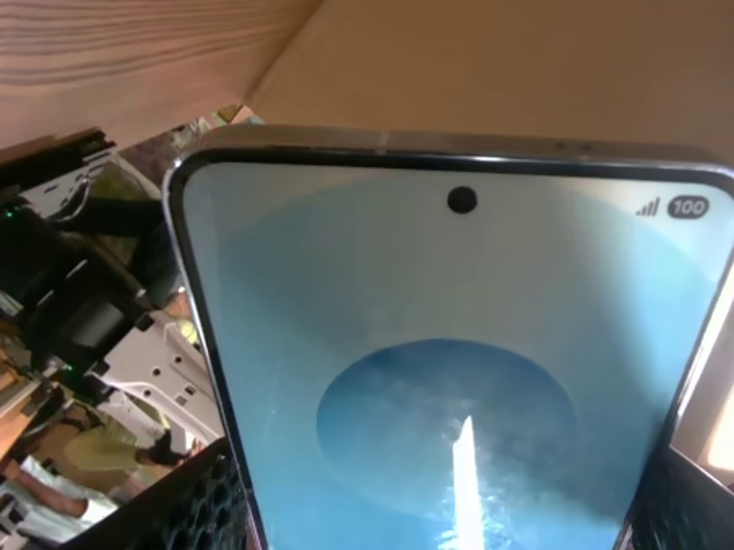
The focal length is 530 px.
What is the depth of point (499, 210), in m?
0.063
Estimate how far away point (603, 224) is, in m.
0.064
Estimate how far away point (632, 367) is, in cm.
7.5
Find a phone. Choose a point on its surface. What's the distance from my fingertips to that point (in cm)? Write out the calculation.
Where the fingertips would meet: pixel (437, 465), depth ≈ 9.5 cm
Phone: pixel (461, 291), depth ≈ 6.9 cm
Ahead = object depth - fingertip depth = 6.9 - 9.5 = -2.6 cm
Right of the fingertips ≈ 0.3 cm
Down from the fingertips ≈ -3.2 cm
Total distance = sqrt(ahead^2 + right^2 + down^2) = sqrt((-2.6)^2 + 0.3^2 + (-3.2)^2) = 4.1 cm
